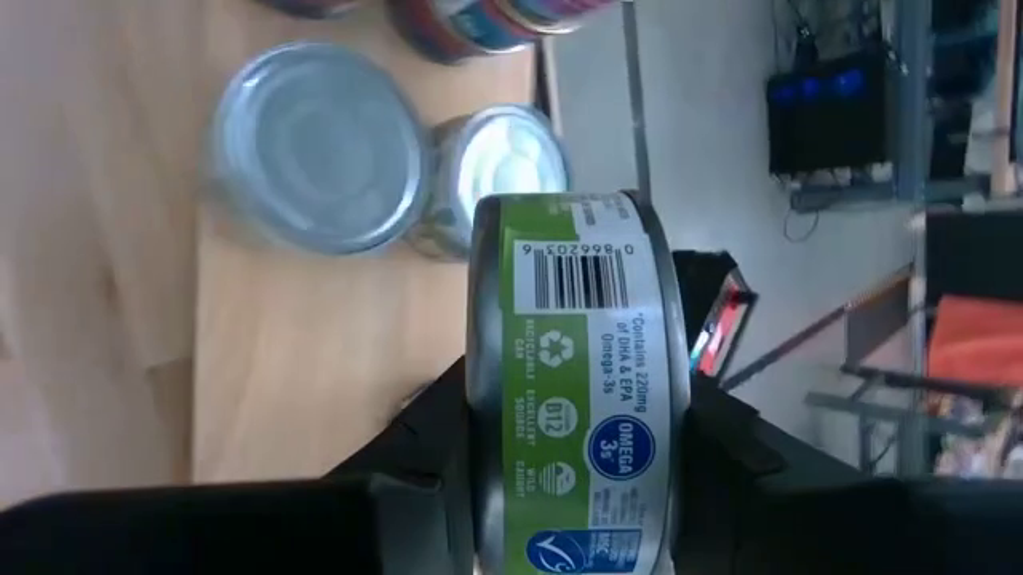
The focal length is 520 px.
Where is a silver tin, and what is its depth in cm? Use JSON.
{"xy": [322, 150], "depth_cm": 20.8}
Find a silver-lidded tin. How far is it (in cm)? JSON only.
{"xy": [577, 368], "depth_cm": 7.7}
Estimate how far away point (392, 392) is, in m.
0.309
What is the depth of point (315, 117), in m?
0.206
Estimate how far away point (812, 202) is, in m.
2.593
